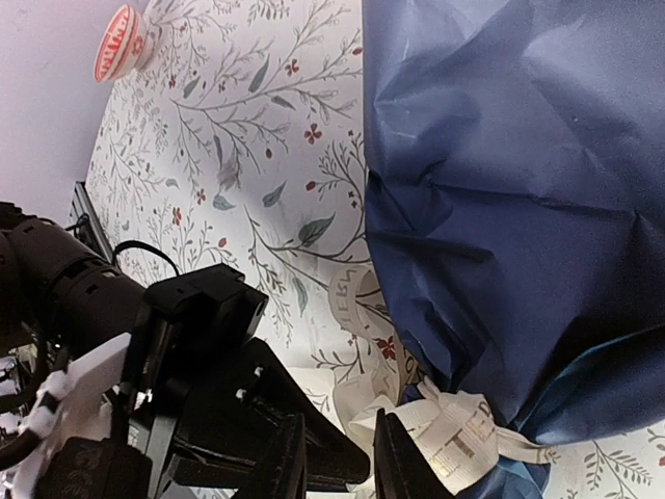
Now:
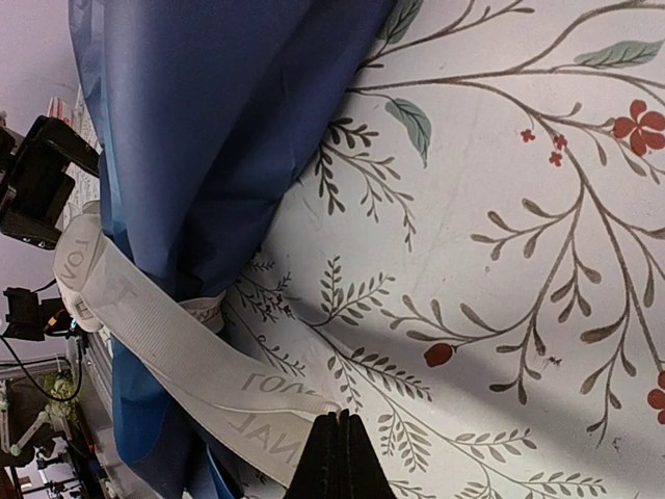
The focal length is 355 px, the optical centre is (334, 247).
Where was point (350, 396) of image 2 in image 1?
[592, 480]
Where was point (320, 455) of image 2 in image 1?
on the gripper
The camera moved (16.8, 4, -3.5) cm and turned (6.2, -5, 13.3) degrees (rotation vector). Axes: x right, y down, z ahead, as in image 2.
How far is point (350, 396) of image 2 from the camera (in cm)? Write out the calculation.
Same point in image 1: (592, 480)
Lens distortion: too large to triangulate
Depth ≈ 13.5 cm
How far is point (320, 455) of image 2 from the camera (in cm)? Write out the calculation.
Same point in image 1: it moves with the camera, so can't triangulate
Depth ≈ 7.0 cm
